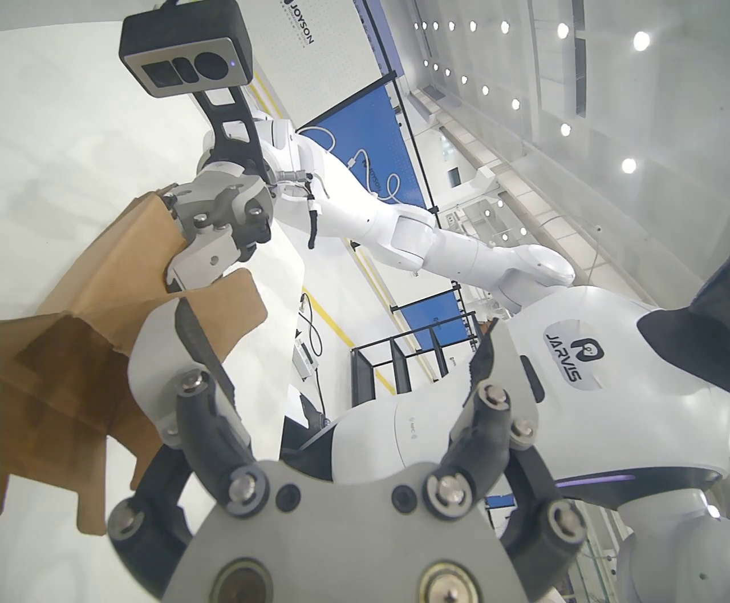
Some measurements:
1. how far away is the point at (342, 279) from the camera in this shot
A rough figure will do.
285 cm
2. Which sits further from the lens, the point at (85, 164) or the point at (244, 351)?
the point at (244, 351)
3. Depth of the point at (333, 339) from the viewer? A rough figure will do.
223 cm
